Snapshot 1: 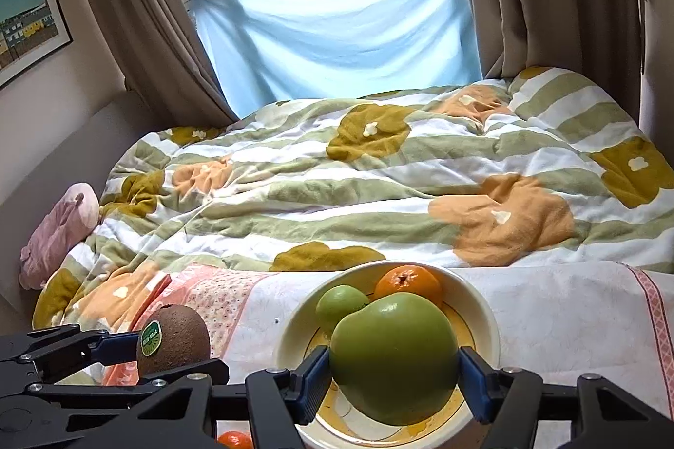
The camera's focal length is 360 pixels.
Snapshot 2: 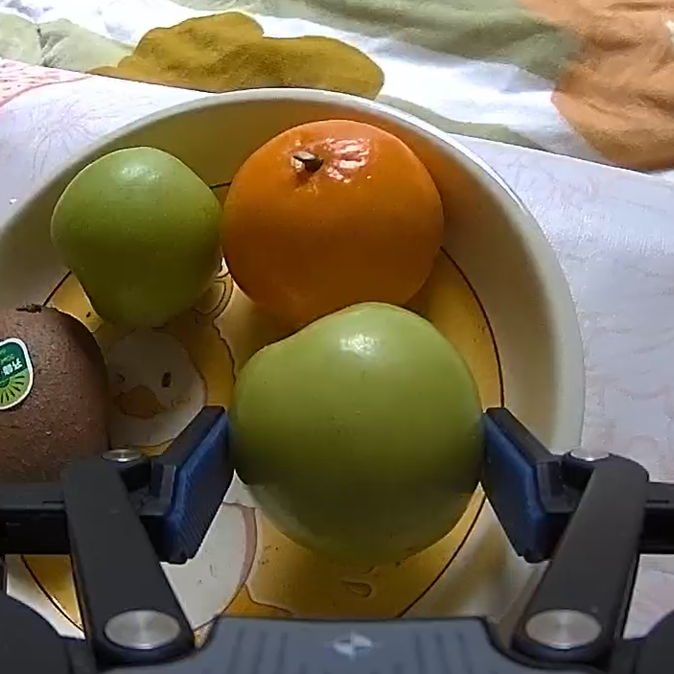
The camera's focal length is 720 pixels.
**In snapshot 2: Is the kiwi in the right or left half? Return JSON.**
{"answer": "left"}

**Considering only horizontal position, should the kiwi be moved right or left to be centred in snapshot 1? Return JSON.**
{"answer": "right"}

